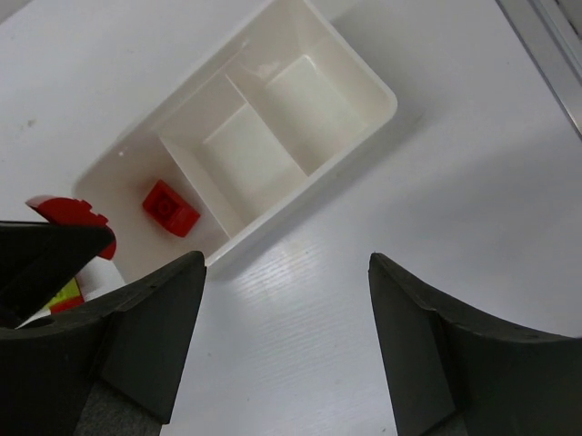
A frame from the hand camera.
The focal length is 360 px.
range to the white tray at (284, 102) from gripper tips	26.7 cm
